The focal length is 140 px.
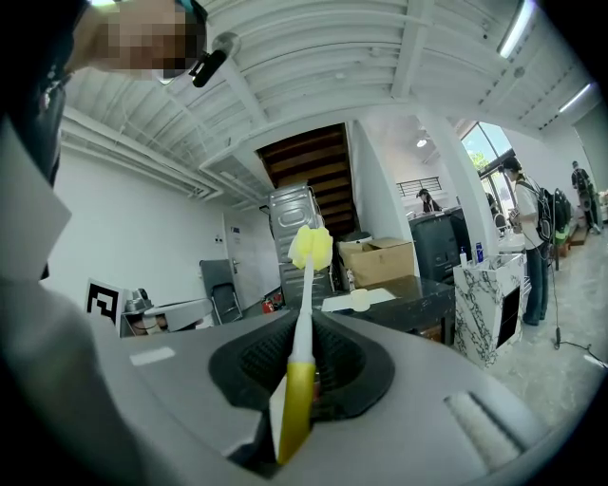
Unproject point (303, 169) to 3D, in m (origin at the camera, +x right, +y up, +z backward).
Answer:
(-0.076, 1.111, -2.099)

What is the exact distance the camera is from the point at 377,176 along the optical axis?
4.735 ft

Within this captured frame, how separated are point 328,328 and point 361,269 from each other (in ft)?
3.607

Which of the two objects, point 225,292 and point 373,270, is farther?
point 225,292

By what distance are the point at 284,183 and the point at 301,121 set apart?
3.334ft

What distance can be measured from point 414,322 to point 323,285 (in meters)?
0.982

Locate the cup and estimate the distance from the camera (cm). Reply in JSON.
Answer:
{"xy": [360, 300], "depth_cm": 63.8}

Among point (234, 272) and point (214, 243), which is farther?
point (234, 272)

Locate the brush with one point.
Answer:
[296,399]

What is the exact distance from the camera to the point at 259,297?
3.395 m

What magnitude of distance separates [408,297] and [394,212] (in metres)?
0.946

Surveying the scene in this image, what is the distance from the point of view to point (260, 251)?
381.8 cm

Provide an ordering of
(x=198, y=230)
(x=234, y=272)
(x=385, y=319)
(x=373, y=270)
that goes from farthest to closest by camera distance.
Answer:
1. (x=234, y=272)
2. (x=198, y=230)
3. (x=373, y=270)
4. (x=385, y=319)

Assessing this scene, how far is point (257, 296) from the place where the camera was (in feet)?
10.866

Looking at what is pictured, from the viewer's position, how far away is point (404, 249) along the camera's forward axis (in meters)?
1.000

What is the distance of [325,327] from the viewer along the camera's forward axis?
85mm

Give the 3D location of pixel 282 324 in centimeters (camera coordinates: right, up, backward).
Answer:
(-1.7, -5.7, -8.7)

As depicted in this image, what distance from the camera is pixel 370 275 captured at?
1072 mm

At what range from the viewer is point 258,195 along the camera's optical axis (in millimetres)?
2771
